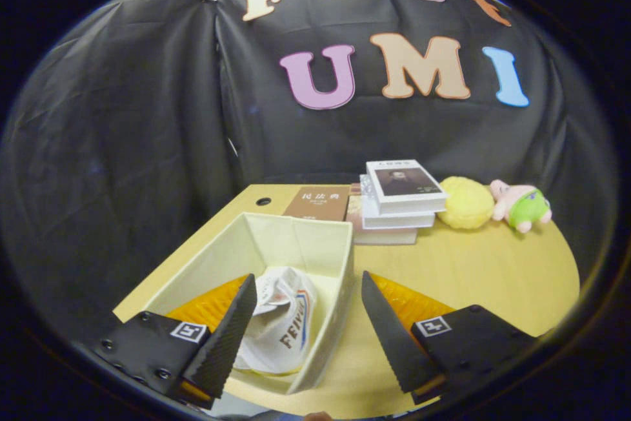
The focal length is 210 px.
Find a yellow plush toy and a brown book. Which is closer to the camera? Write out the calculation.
Yellow plush toy: pixel (467, 203), depth ≈ 40.7 cm
Brown book: pixel (318, 203), depth ≈ 59.7 cm
Comparison: 40.7 < 59.7
Closer to the camera: yellow plush toy
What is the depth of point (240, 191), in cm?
101.0
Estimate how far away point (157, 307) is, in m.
0.179
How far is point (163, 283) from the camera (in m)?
0.417
